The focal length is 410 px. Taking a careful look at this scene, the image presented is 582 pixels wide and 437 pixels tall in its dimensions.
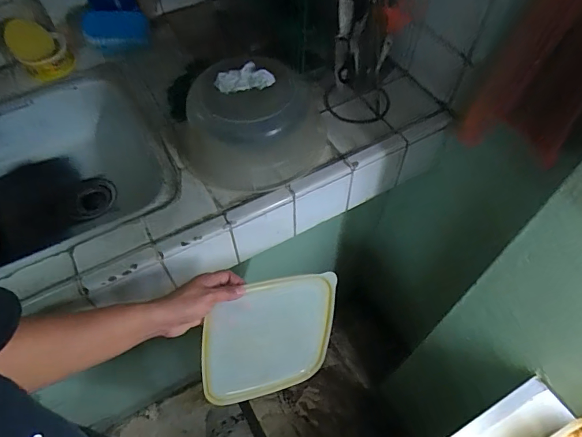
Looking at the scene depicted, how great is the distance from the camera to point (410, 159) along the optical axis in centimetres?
74.6

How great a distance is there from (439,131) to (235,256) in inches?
16.15

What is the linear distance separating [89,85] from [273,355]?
0.67 metres

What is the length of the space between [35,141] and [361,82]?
2.376 ft

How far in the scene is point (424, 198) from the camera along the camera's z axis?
0.97 metres

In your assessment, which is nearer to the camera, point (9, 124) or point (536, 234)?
point (536, 234)

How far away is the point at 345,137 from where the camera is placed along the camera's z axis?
28.85 inches

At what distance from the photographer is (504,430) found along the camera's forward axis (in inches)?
20.94

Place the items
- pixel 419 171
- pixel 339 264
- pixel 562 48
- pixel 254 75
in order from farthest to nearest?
pixel 339 264 > pixel 419 171 > pixel 254 75 > pixel 562 48

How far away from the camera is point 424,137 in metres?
0.72

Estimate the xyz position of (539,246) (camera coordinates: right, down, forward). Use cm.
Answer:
(28.0, 3.3, 46.7)

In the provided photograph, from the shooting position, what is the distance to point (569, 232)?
1.413 ft

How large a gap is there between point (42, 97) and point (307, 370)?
2.603 ft

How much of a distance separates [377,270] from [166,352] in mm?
598

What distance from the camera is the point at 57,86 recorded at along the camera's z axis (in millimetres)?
873

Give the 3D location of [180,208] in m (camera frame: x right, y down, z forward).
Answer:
(-0.178, -0.016, 0.655)

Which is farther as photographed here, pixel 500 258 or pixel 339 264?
pixel 339 264

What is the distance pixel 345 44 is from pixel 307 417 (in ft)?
3.36

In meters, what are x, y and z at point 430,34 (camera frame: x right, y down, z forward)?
(0.241, -0.318, 0.735)

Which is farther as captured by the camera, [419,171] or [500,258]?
[419,171]

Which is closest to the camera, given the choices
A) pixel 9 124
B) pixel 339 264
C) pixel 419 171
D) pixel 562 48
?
pixel 562 48

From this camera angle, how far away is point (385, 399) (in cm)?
117.2

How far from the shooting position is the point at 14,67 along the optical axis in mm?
859
